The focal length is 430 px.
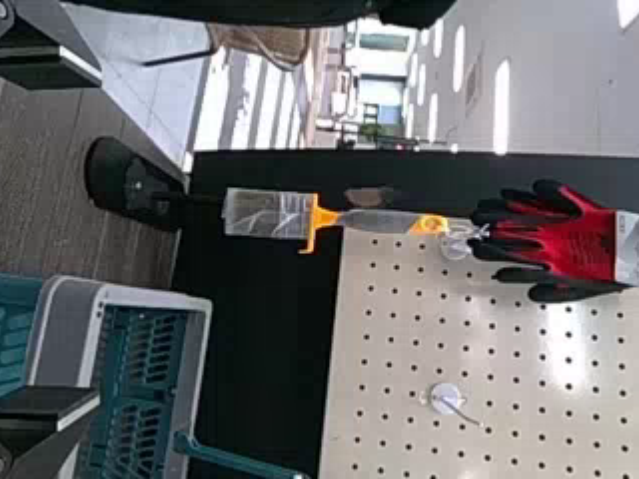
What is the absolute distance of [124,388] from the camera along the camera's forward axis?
1.447 ft

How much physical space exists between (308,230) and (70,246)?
246 millimetres

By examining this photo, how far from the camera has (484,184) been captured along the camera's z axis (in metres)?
0.593

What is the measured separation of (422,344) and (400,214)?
164mm

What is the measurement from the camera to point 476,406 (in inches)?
19.67

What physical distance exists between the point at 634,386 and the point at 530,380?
0.368ft

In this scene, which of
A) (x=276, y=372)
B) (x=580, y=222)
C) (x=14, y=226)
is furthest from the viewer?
(x=276, y=372)

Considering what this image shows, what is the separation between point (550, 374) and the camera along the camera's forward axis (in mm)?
502

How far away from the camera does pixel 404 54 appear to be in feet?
19.998

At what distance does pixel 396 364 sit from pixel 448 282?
0.116 metres

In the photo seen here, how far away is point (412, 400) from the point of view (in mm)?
505

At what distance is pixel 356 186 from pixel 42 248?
1.268 feet

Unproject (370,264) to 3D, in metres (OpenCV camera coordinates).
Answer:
(0.062, 0.031, 0.536)

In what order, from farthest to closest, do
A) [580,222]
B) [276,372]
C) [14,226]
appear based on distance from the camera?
[276,372] → [580,222] → [14,226]

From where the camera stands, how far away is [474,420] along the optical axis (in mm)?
497

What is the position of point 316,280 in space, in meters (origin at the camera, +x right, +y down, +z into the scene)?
(-0.004, 0.055, 0.585)

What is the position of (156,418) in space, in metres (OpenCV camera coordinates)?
(-0.161, 0.178, 0.422)

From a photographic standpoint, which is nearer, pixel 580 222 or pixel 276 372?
pixel 580 222

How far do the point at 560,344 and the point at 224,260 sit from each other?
1.424 feet

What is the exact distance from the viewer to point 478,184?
594 millimetres

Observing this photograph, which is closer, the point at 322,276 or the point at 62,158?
the point at 62,158

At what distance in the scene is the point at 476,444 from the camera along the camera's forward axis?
49.2 centimetres
